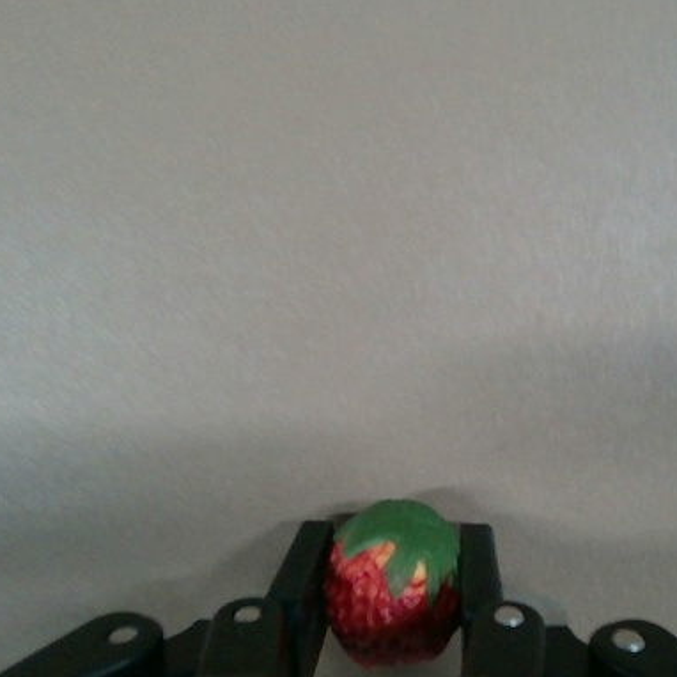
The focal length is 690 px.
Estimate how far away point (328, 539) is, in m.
0.153
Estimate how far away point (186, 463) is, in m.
0.158
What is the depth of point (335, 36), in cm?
16.6
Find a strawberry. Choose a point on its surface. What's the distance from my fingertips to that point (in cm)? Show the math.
Where the fingertips would meet: pixel (394, 589), depth ≈ 16.4 cm
Strawberry: pixel (390, 605), depth ≈ 12.9 cm
Ahead = object depth − fingertip depth = 12.9 − 16.4 = -3.5 cm
Right of the fingertips ≈ 0.1 cm
Down from the fingertips ≈ -1.1 cm
Straight-line distance = √(ahead² + right² + down²) = √((-3.5)² + 0.1² + (-1.1)²) = 3.7 cm
